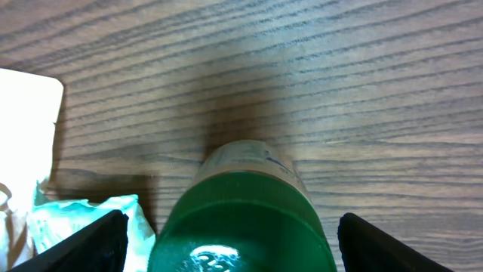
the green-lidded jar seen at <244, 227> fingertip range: 2.8 centimeters
